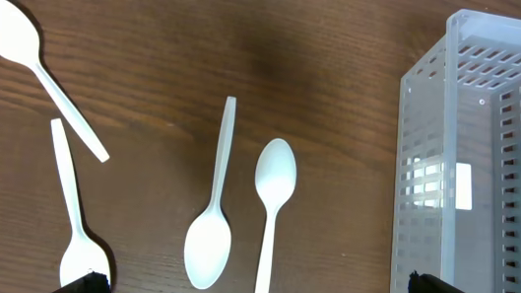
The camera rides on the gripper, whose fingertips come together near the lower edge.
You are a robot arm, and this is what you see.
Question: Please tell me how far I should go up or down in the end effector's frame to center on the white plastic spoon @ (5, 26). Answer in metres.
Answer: Move the gripper 0.070 metres up.

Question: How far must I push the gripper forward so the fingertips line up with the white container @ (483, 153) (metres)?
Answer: Roughly 0.228 metres.

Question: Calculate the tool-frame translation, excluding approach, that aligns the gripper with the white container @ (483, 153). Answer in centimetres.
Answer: It's 22.8 centimetres to the right and 4.5 centimetres down.

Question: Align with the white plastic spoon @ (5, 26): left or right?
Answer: Left, that's it.

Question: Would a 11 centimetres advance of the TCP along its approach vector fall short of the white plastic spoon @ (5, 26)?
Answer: yep

